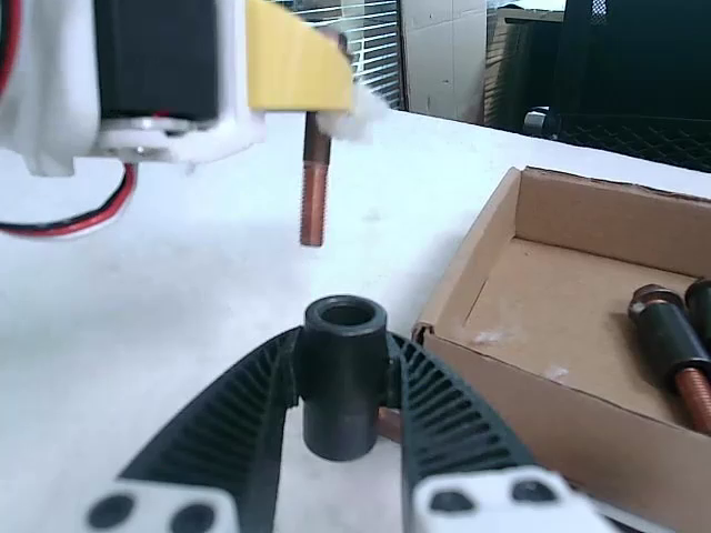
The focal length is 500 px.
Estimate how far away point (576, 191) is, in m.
0.25
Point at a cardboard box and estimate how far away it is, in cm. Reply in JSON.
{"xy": [481, 368], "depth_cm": 14.6}
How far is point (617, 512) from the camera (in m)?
0.15
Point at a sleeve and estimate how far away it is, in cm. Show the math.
Position in the image: (343, 389)
Edge pixels: (342, 295), (342, 461)
Apparent size = 461 - 295 = 166 px
Actual size ≈ 4.0 cm
Distance = focal length * actual size / apparent size = 500 * 4.0 / 166 = 12.0 cm
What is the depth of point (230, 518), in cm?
7.1
